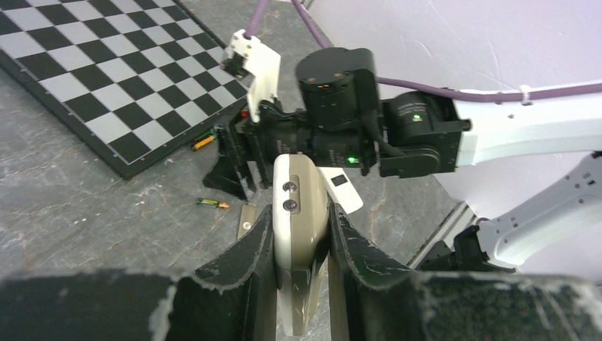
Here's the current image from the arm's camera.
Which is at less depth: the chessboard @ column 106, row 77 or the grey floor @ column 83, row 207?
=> grey floor
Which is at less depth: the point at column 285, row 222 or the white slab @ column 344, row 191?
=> point at column 285, row 222
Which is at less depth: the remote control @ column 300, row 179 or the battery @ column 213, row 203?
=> remote control
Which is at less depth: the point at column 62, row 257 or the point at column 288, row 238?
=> point at column 288, row 238
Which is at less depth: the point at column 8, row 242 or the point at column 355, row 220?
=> point at column 8, row 242
